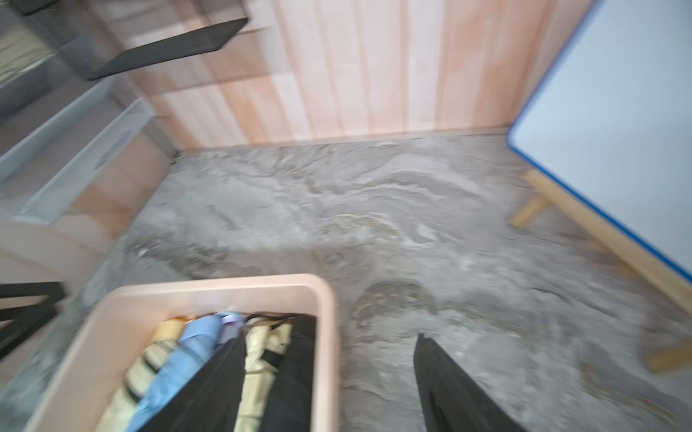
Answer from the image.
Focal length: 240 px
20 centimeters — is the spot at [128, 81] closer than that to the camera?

No.

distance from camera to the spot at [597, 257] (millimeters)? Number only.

311

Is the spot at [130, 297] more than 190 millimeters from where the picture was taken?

Yes.

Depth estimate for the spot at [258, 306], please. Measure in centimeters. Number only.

32

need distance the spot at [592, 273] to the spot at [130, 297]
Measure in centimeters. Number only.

59

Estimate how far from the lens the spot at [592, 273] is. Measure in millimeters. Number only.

302

